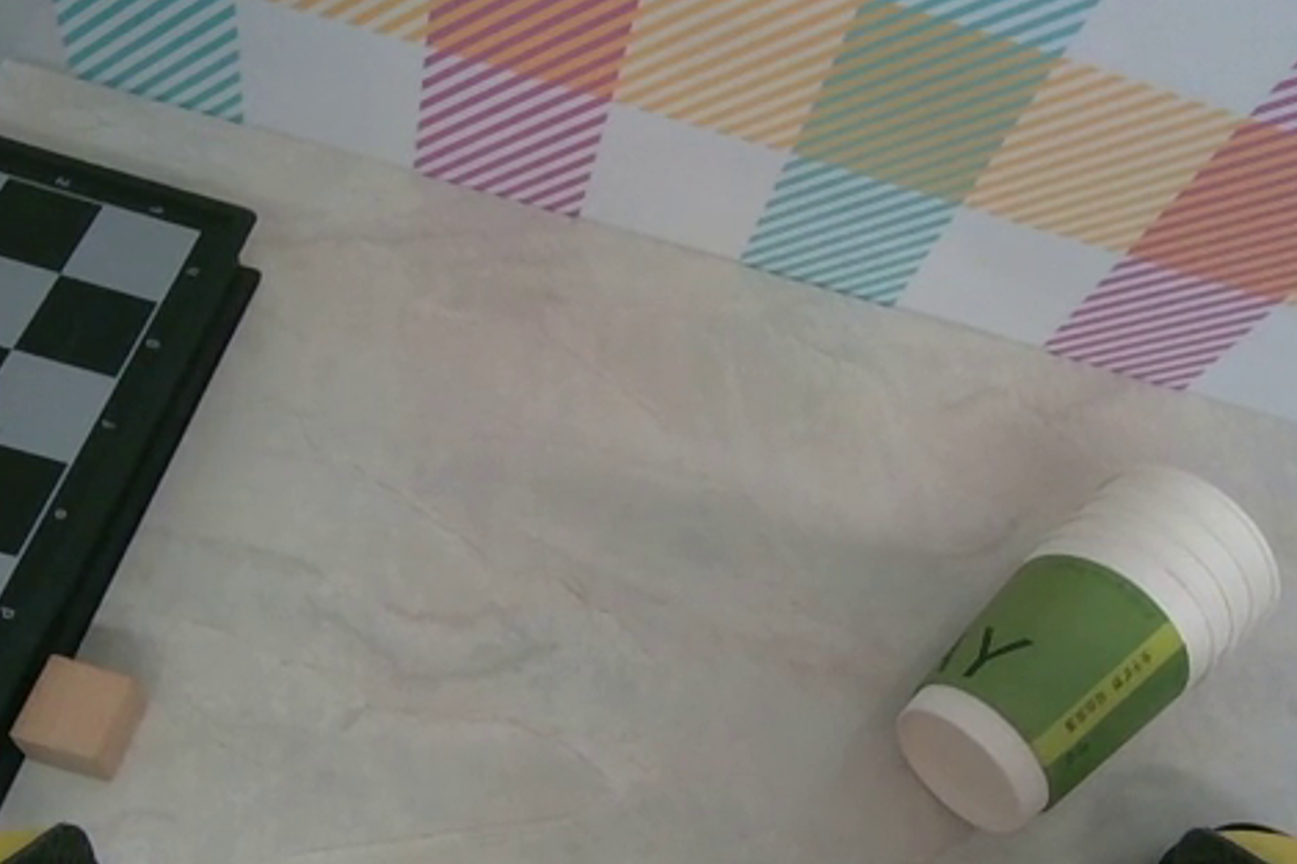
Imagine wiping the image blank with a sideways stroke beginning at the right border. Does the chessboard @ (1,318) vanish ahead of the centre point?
No.
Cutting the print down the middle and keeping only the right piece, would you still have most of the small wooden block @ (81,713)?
No.
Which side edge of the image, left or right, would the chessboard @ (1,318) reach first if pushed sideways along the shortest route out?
Left.
